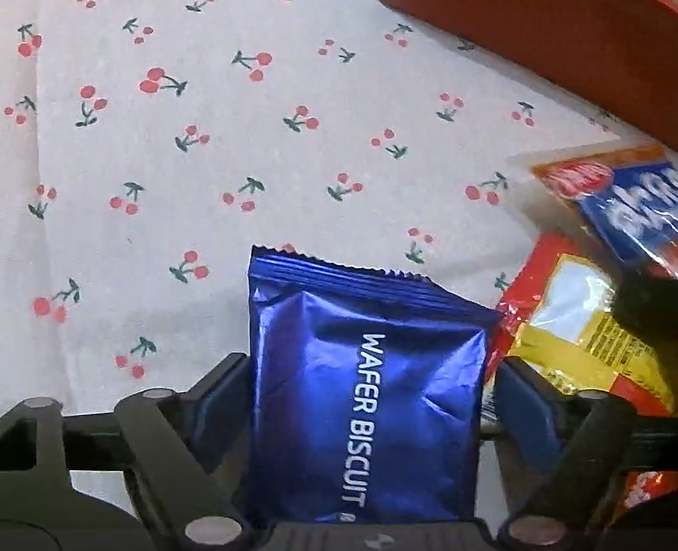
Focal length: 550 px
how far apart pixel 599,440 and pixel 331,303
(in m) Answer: 0.081 m.
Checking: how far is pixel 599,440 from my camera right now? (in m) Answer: 0.082 m.
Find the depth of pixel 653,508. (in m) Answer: 0.059 m.
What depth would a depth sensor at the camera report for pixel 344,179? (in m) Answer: 0.190 m.
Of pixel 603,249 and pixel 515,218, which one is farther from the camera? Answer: Pixel 515,218.
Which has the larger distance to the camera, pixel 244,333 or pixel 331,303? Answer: Pixel 244,333.
